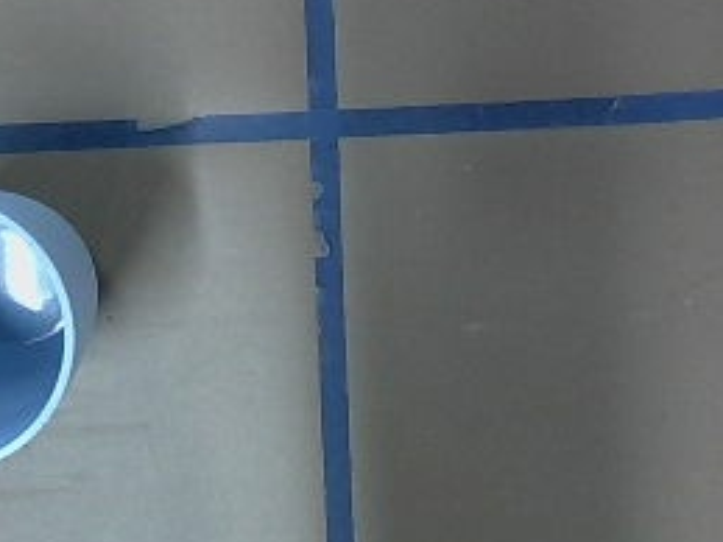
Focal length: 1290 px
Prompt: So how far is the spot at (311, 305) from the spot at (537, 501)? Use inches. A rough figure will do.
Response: 4 inches

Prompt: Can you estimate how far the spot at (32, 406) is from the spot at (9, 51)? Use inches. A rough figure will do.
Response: 5 inches

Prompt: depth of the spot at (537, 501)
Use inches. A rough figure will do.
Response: 19 inches

